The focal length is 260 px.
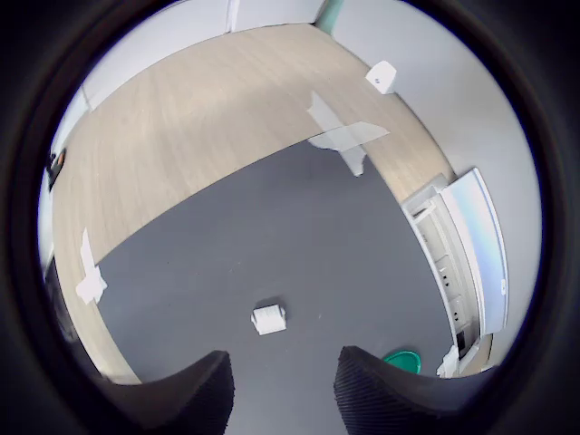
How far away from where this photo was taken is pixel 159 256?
22.3 centimetres

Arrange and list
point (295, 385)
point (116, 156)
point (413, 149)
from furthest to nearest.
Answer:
point (413, 149) → point (116, 156) → point (295, 385)

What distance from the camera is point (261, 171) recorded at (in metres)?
0.259

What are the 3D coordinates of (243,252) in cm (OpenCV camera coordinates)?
(-4.6, 2.6, 23.7)

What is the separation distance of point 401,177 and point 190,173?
0.244 meters

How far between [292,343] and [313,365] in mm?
35

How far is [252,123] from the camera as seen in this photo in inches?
10.77

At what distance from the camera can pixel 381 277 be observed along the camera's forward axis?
249 millimetres

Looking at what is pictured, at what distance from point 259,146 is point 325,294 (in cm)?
16.9

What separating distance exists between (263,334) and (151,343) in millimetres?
131

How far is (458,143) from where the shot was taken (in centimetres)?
25.0

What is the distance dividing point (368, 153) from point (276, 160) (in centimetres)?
11.0

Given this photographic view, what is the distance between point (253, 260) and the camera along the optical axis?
9.33 inches

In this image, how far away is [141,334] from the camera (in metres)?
0.198

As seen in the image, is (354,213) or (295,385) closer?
(295,385)

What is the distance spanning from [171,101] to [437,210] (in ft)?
1.288

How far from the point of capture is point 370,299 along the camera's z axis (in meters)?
0.242

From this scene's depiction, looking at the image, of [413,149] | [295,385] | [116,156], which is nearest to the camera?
[295,385]

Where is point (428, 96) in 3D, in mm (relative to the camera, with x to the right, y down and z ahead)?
(190, -181, 252)

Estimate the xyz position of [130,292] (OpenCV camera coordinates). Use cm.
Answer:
(-17.6, 7.4, 20.8)

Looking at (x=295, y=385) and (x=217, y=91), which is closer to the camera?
(x=295, y=385)

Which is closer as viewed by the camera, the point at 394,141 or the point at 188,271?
the point at 188,271

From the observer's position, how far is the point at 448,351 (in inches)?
9.33
